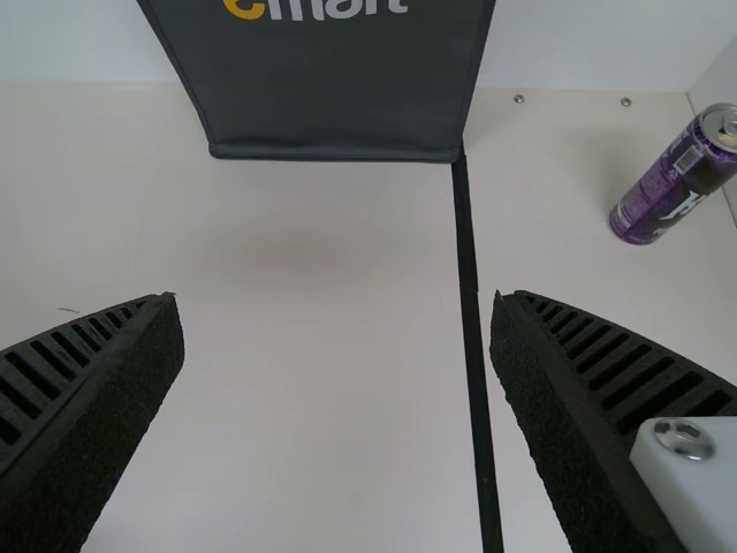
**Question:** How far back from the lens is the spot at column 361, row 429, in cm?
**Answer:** 41.0 centimetres

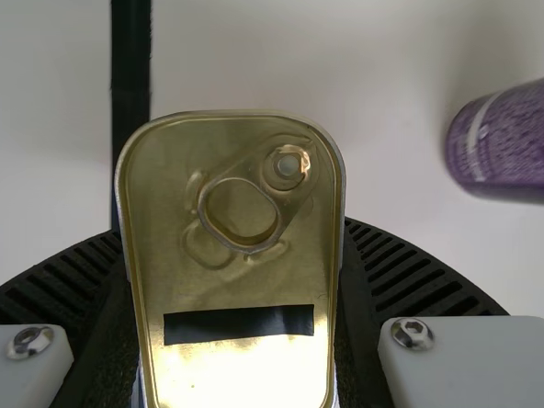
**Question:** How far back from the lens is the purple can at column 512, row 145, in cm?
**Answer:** 14.8 centimetres

